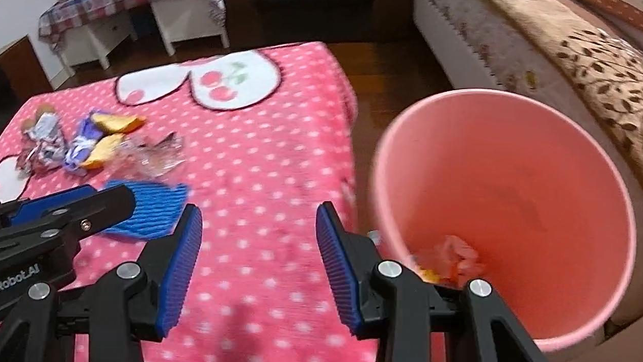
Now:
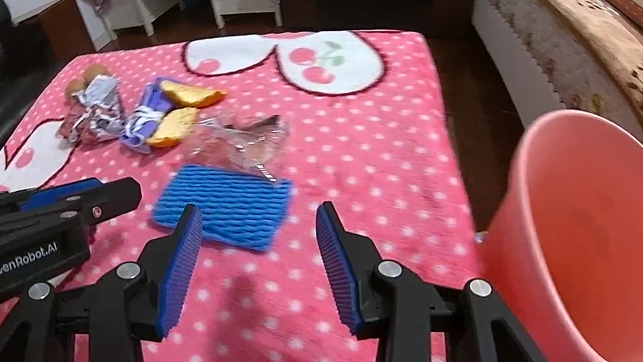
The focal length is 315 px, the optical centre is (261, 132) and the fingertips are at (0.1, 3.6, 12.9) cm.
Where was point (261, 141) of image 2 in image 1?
[162, 155]
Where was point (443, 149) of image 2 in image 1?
[320, 144]
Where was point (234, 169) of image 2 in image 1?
[143, 179]
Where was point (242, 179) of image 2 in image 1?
[148, 187]
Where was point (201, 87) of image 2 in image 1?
[126, 116]
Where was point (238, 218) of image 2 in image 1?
[143, 217]
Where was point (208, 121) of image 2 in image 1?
[125, 143]
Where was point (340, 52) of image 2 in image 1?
[243, 70]
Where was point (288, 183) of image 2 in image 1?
[184, 187]
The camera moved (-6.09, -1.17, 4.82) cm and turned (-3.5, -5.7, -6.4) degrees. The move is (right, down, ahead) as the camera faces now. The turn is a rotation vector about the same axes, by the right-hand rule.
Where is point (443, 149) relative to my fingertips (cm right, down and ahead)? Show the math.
Same point in image 1: (320, 144)
Lens distortion: too large to triangulate
Depth by eye: about 20.6 cm
Right of the camera: about 13.5 cm
Down from the camera: about 1.3 cm
Offset = (right, down, depth) - fingertips = (13.5, 1.3, 20.6) - (0.1, 3.6, 12.9) = (13.4, -2.3, 7.7) cm
Between the fingers? no
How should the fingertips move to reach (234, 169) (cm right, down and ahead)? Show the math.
Same point in image 1: (143, 179)
Lens distortion: too large to triangulate
Depth by eye: about 22.9 cm
Right of the camera = (x - centre x) * depth / focal length = (234 - 261) * 22.9 / 315 = -2.0 cm
Down from the camera = (y - centre y) * depth / focal length = (169 - 132) * 22.9 / 315 = 2.7 cm
Offset = (right, down, depth) - fingertips = (-2.0, 2.7, 22.9) - (0.1, 3.6, 12.9) = (-2.1, -0.9, 10.0) cm
Between the fingers? no
